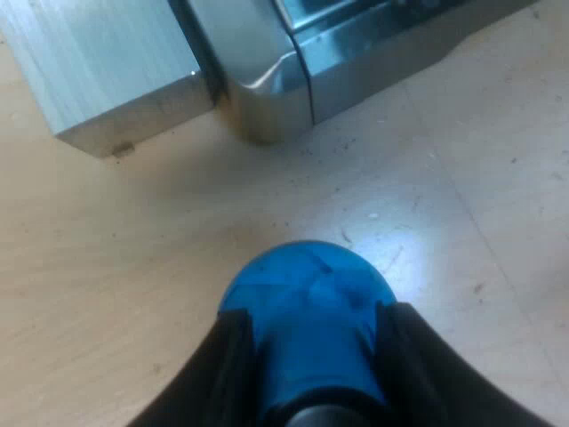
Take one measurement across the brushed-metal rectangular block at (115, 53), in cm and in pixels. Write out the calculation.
Actual span ≈ 5.0 cm
Edge pixels: (31, 89), (180, 26)
Span in the image = √((180 − 31)² + (89 − 26)²) = 162 px
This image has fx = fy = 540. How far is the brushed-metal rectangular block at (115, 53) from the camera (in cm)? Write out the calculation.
Distance from the camera = focal length × actual span / span in the image = 540 × 5.0 / 162 = 16.7 cm
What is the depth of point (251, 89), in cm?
17.4
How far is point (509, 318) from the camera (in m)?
0.230
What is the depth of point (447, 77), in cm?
22.9
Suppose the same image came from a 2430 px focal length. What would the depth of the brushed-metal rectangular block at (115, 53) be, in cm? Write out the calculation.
Distance from the camera = focal length × actual span / span in the image = 2430 × 5.0 / 162 = 75.0 cm
